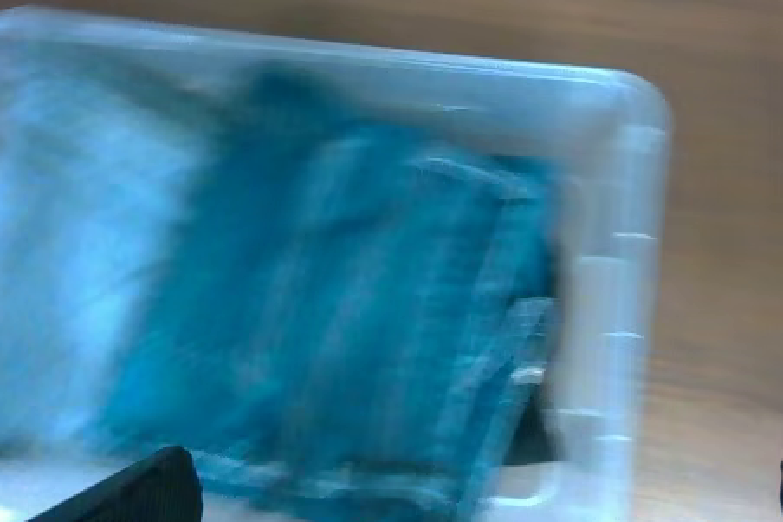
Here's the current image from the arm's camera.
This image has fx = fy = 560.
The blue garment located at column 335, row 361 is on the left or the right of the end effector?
left
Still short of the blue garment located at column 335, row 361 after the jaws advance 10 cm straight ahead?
yep
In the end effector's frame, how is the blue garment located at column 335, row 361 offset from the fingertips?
7.2 cm to the left, 10.0 cm down, 18.5 cm forward
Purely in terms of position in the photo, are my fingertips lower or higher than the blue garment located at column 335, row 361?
lower
